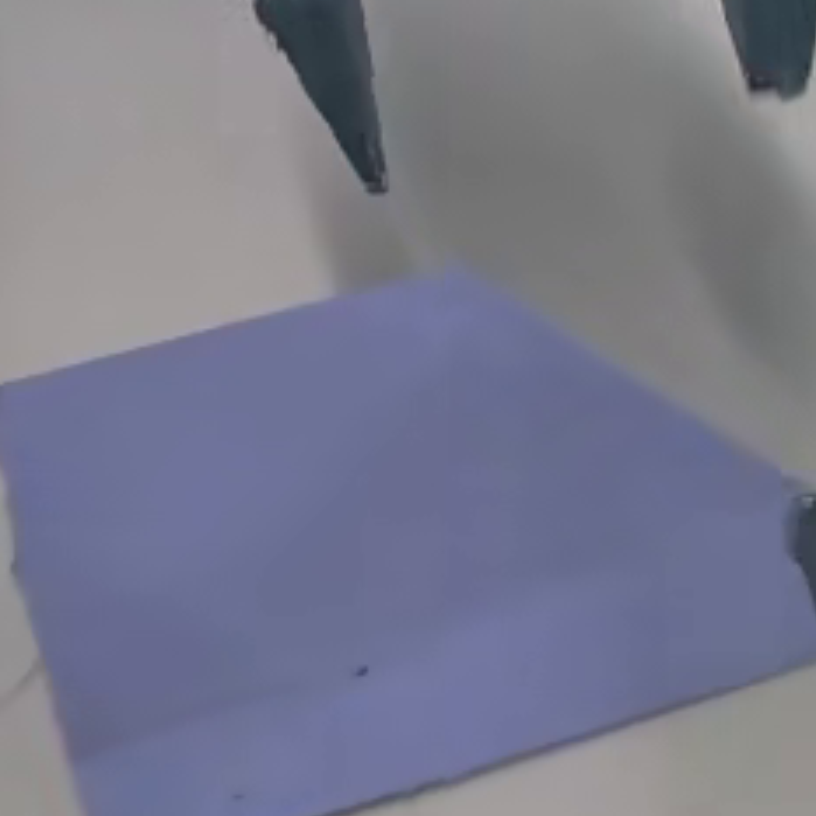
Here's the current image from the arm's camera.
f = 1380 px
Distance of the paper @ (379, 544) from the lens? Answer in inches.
8.2 inches
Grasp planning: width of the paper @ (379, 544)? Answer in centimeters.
11.2 centimeters
